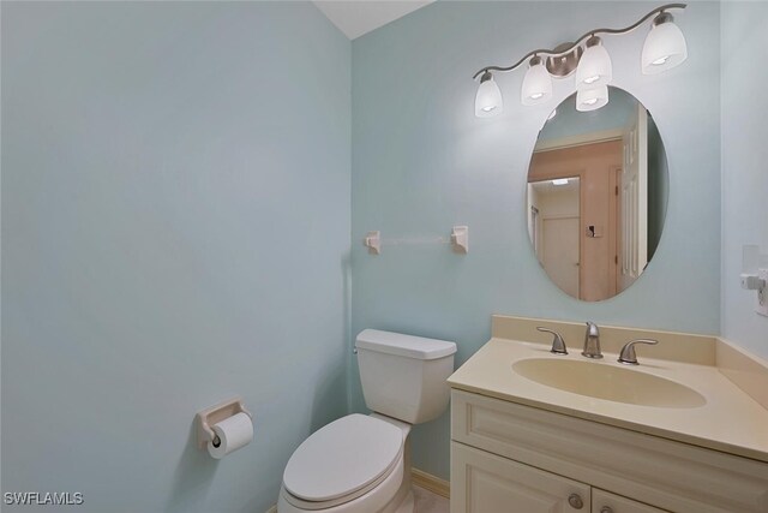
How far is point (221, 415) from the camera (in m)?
1.107
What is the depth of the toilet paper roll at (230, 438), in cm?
106.1
